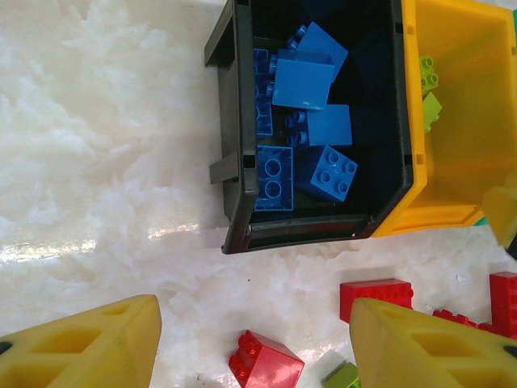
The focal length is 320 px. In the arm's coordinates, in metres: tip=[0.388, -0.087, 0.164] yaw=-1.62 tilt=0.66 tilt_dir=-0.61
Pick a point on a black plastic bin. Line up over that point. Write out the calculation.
Black plastic bin: pixel (367, 26)
Going straight down, the gripper lands at: (176, 260)
Error right in the image ≈ 0.123 m
Error up in the image ≈ 0.172 m
Image right, in the arm's axes = (cos(yaw), sin(yaw)) = (cos(-1.62), sin(-1.62)) = (-0.049, -0.999)
Image up, in the arm's axes = (-sin(yaw), cos(yaw)) = (0.999, -0.049)
Move = error right × image right + error up × image up = 0.123 × (-0.049, -0.999) + 0.172 × (0.999, -0.049) = (0.166, -0.131) m
Goal = tip + move = (0.388, -0.087) + (0.166, -0.131) = (0.554, -0.218) m
Length of the move = √(0.166² + (-0.131)²) = 0.211 m
Already lined up (within 0.02 m)? 0.211 ≥ 0.02, so no
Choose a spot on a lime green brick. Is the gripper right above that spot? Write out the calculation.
Lime green brick: pixel (430, 78)
Going straight down, the gripper lands at: (176, 260)
Error right in the image ≈ 0.222 m
Error up in the image ≈ 0.163 m
Image right, in the arm's axes = (cos(yaw), sin(yaw)) = (cos(-1.62), sin(-1.62)) = (-0.049, -0.999)
Image up, in the arm's axes = (-sin(yaw), cos(yaw)) = (0.999, -0.049)
Move = error right × image right + error up × image up = 0.222 × (-0.049, -0.999) + 0.163 × (0.999, -0.049) = (0.152, -0.230) m
Goal = tip + move = (0.388, -0.087) + (0.152, -0.230) = (0.540, -0.317) m
Length of the move = √(0.152² + (-0.230)²) = 0.276 m
Lined up (within 0.02 m)? 0.276 ≥ 0.02, so no
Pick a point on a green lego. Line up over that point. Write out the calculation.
Green lego: pixel (431, 105)
Going straight down, the gripper lands at: (176, 260)
Error right in the image ≈ 0.212 m
Error up in the image ≈ 0.133 m
Image right, in the arm's axes = (cos(yaw), sin(yaw)) = (cos(-1.62), sin(-1.62)) = (-0.049, -0.999)
Image up, in the arm's axes = (-sin(yaw), cos(yaw)) = (0.999, -0.049)
Move = error right × image right + error up × image up = 0.212 × (-0.049, -0.999) + 0.133 × (0.999, -0.049) = (0.122, -0.218) m
Goal = tip + move = (0.388, -0.087) + (0.122, -0.218) = (0.510, -0.305) m
Length of the move = √(0.122² + (-0.218)²) = 0.250 m
Already lined up (within 0.02 m)? 0.250 ≥ 0.02, so no
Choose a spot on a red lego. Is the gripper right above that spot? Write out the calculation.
Red lego: pixel (262, 363)
Going straight down, the gripper lands at: (176, 260)
Error right in the image ≈ 0.055 m
Error up in the image ≈ -0.069 m
Image right, in the arm's axes = (cos(yaw), sin(yaw)) = (cos(-1.62), sin(-1.62)) = (-0.049, -0.999)
Image up, in the arm's axes = (-sin(yaw), cos(yaw)) = (0.999, -0.049)
Move = error right × image right + error up × image up = 0.055 × (-0.049, -0.999) + (-0.069) × (0.999, -0.049) = (-0.072, -0.052) m
Goal = tip + move = (0.388, -0.087) + (-0.072, -0.052) = (0.316, -0.139) m
Length of the move = √((-0.072)² + (-0.052)²) = 0.089 m
Lined up (within 0.02 m)? 0.089 ≥ 0.02, so no
